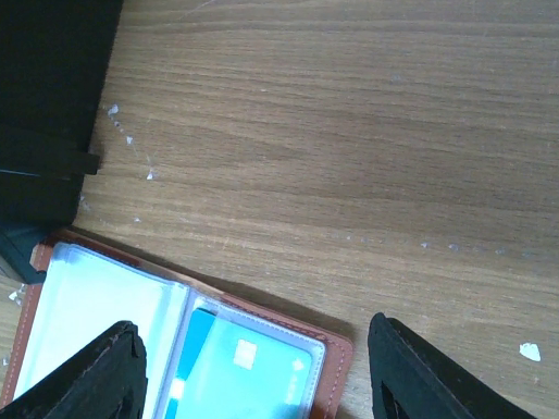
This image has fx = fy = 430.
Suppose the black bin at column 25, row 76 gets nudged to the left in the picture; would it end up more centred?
no
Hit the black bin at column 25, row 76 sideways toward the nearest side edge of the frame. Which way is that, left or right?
left
